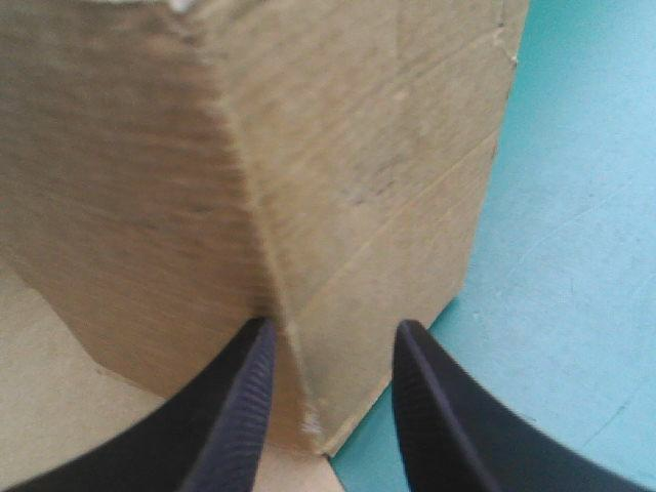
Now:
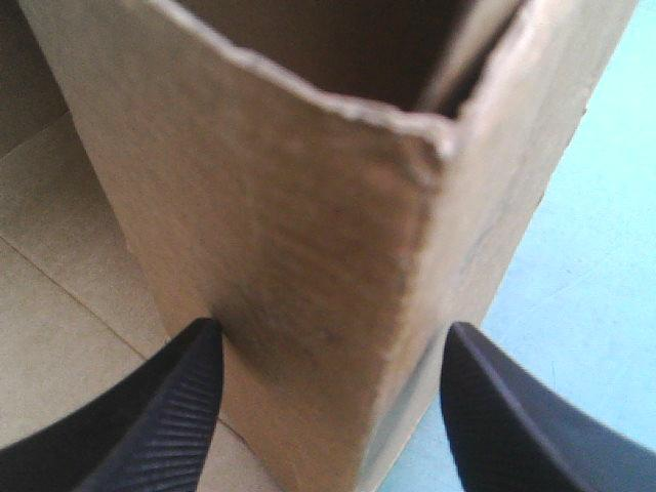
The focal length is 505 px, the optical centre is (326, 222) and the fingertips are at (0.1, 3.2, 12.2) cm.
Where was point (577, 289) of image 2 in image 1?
[599, 211]
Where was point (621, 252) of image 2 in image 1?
[647, 174]
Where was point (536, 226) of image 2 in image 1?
[557, 154]
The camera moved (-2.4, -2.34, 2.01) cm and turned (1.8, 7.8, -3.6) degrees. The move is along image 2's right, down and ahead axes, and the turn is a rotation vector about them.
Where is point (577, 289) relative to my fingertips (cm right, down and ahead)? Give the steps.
In image 1: (599, 211)
Lens distortion: small
Corrected for the turn = (599, 211) rotated by (-1.8, -7.8, 3.6) degrees = (516, 241)
Disparity in x = 516 - 577 = -61 px
Pixels from centre = 516 - 326 = 190 px
Depth = (focal length × move right - pixels from centre × move ahead) / disparity = (505 × (-2.4) - 190 × 2.01) / (-61) = (-1212 - 381.9) / (-61) = -1593.9 / (-61) = 26.1 cm
Right of the camera ≈ 12.8 cm
Down from the camera ≈ 3.4 cm
From the fingertips = (right, down, depth) - fingertips = (12.8, 3.4, 26.1) - (0.1, 3.2, 12.2) = (12.7, 0.2, 13.9) cm
Between the fingers? no
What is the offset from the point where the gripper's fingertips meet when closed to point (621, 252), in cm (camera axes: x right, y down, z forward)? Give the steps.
In image 1: (647, 174)
Lens distortion: small
Corrected for the turn = (647, 174) rotated by (-1.8, -7.8, 3.6) degrees = (559, 210)
Disparity in x = 559 - 621 = -62 px
Pixels from centre = 559 - 326 = 233 px
Depth = (focal length × move right - pixels from centre × move ahead) / disparity = (505 × (-2.4) - 233 × 2.01) / (-62) = (-1212 - 468.33) / (-62) = -1680.33 / (-62) = 27.1 cm
Right of the camera ≈ 15.6 cm
Down from the camera ≈ 1.6 cm
From the fingertips = (right, down, depth) - fingertips = (15.6, 1.6, 27.1) - (0.1, 3.2, 12.2) = (15.5, -1.6, 14.9) cm
Between the fingers? no
